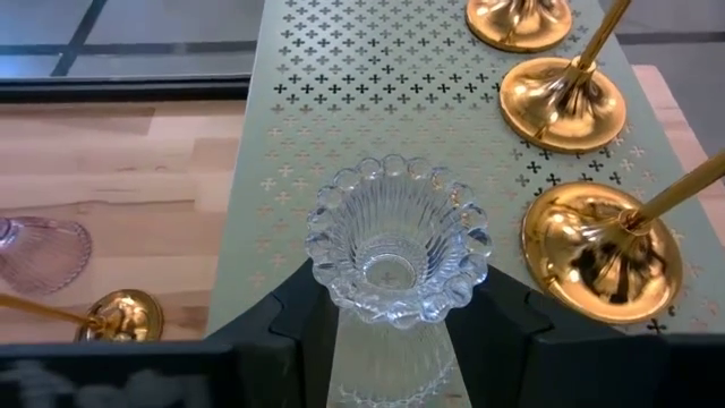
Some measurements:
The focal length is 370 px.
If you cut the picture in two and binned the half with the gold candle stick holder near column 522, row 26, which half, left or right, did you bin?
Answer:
right
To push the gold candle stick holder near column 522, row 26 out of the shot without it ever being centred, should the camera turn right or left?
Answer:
left
